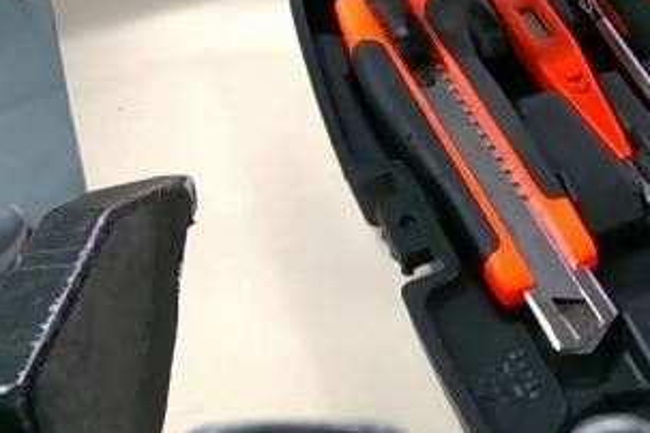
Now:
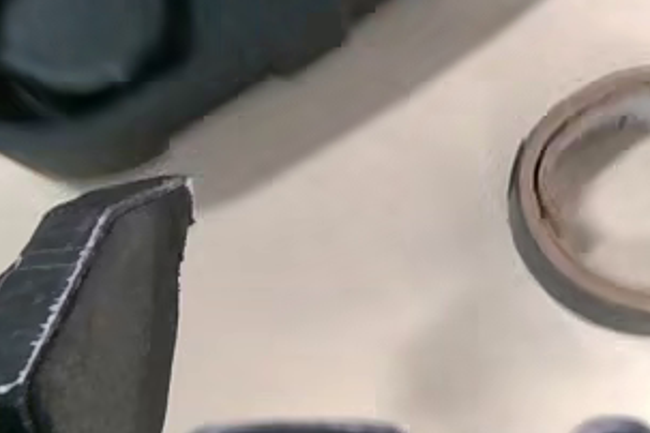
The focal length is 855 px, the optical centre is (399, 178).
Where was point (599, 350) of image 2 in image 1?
out of view
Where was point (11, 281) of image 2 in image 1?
on the gripper
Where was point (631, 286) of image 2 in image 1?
out of view
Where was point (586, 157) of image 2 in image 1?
out of view
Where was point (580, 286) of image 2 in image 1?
out of view
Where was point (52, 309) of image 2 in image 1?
on the gripper
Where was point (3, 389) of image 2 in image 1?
on the gripper
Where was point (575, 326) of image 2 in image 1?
out of view
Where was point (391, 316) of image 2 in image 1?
out of view
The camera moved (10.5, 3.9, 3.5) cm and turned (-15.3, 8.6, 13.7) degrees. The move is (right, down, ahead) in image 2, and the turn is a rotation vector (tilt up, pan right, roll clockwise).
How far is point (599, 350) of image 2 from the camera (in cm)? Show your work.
In image 1: out of view, so can't triangulate
Depth ≈ 16.0 cm
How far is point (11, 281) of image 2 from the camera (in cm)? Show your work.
In image 1: it moves with the camera, so can't triangulate
Depth ≈ 6.8 cm
